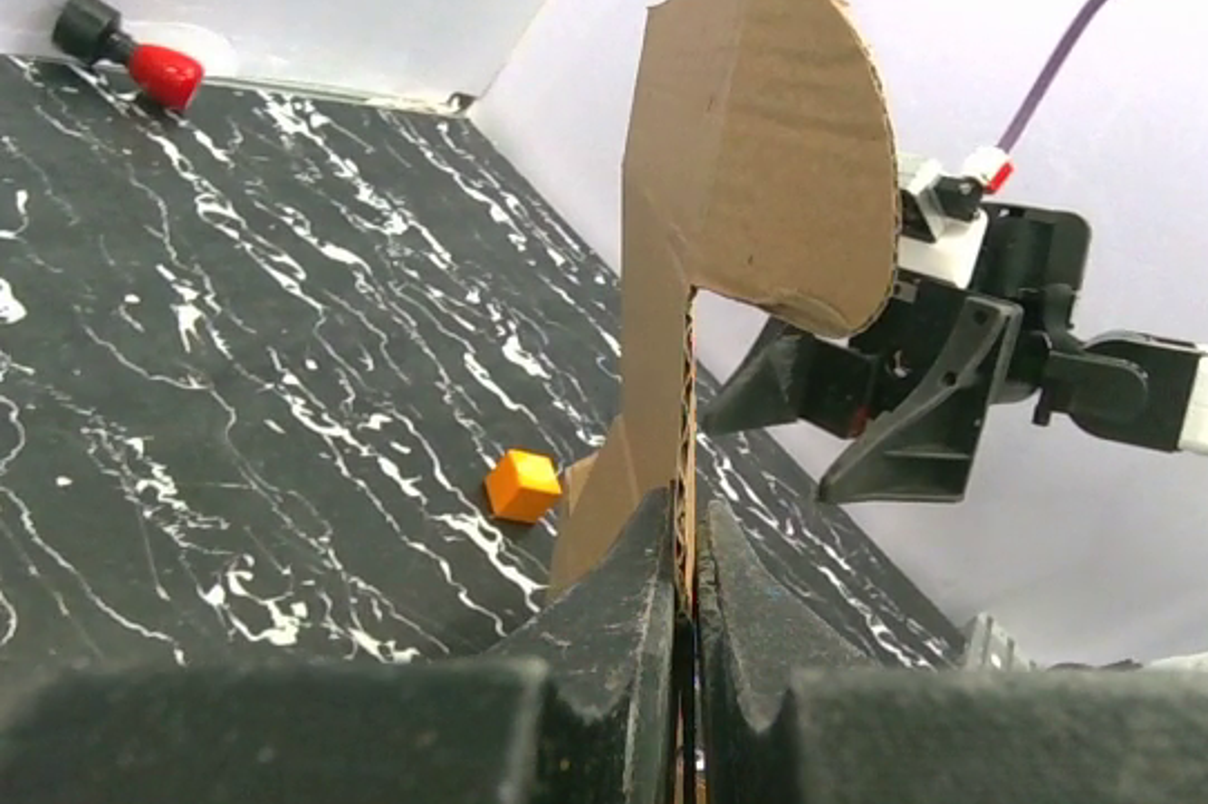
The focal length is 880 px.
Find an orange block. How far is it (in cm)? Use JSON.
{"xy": [523, 483], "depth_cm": 48.8}
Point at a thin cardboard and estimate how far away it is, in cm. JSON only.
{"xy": [762, 170], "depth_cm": 12.5}
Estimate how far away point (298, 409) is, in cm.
45.5
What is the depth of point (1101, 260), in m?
0.736
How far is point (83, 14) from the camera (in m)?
0.521
